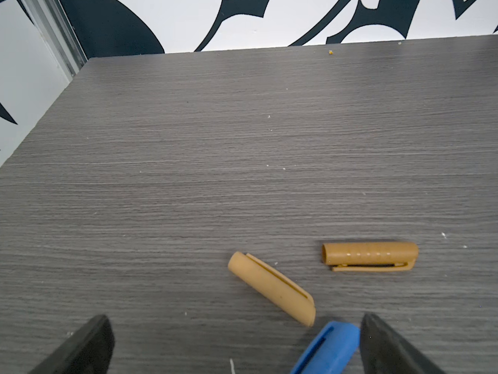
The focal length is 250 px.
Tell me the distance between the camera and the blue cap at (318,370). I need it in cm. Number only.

12.7

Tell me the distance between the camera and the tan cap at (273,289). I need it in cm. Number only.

15.4

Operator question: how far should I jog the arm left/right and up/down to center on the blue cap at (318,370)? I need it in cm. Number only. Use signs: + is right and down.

[+4.4, +4.7]

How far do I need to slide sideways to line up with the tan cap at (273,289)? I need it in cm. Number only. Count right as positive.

+2.6

